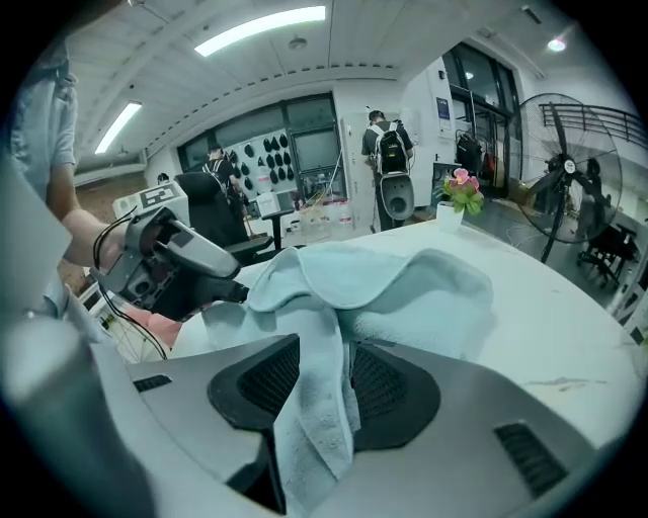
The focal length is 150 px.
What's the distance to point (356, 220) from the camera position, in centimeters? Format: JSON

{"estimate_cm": 253}

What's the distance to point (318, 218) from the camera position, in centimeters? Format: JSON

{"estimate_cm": 263}

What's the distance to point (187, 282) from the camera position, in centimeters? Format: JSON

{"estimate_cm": 15}

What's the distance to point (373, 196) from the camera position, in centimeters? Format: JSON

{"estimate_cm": 233}

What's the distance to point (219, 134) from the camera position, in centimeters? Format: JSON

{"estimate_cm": 227}

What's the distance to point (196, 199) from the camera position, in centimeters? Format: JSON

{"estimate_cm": 66}

